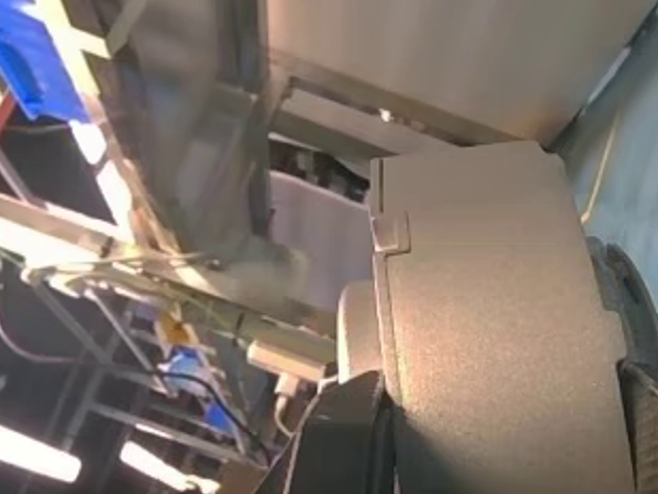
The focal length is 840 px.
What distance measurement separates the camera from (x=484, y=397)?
91mm

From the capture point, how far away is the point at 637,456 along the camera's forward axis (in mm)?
87

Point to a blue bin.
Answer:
(22, 39)

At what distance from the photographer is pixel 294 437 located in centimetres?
8.2

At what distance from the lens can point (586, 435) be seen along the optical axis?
0.09 metres

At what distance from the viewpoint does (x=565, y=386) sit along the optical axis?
0.296 feet

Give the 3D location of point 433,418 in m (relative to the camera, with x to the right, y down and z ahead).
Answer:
(0.011, 0.019, 0.090)

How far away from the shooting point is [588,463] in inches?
3.45

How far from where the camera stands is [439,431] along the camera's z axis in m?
0.09

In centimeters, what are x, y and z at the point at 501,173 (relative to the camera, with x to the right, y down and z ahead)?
(2.3, -1.0, 11.1)

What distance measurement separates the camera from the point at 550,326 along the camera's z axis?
94 millimetres
